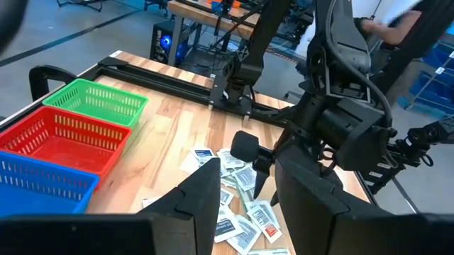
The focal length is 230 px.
Prompt: After going 10 cm forward, am I still short of the blue bin near (x=45, y=188)? Return a boolean.
Response: True

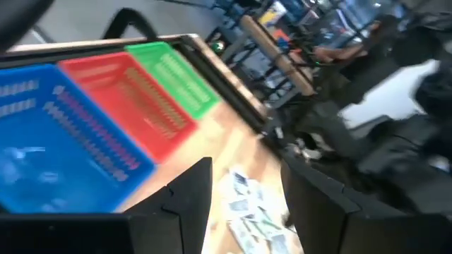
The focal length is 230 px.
Prompt: After going 20 cm forward, am I still short of the blue bin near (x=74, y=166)? Return a boolean.
Response: False

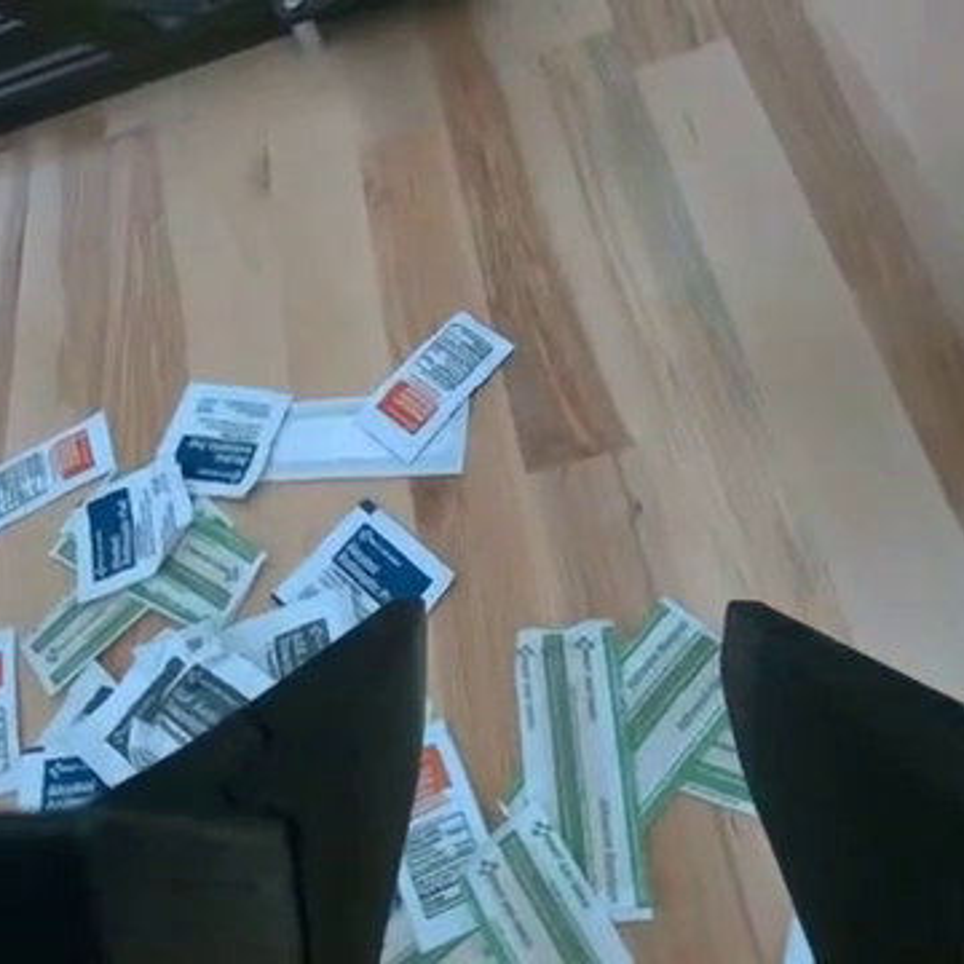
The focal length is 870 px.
Prompt: After going 10 cm forward, am I still short of the thin white packet near (x=405, y=413)? Return a boolean.
Response: True

